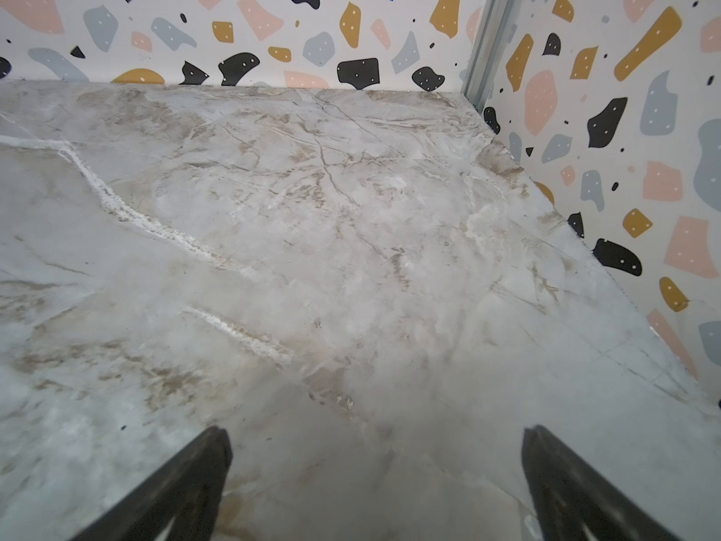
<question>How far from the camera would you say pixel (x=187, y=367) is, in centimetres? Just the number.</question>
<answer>16.0</answer>
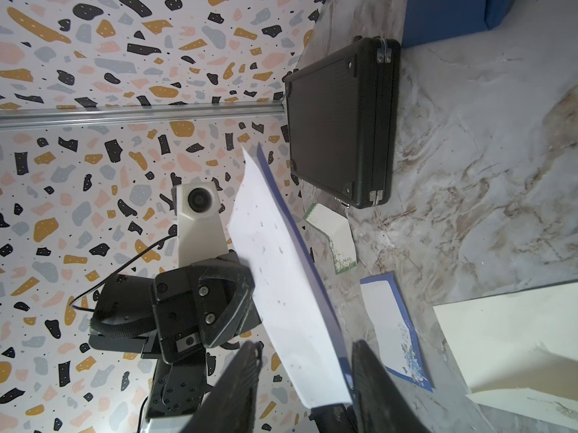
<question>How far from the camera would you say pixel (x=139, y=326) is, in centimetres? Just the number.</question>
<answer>26.0</answer>
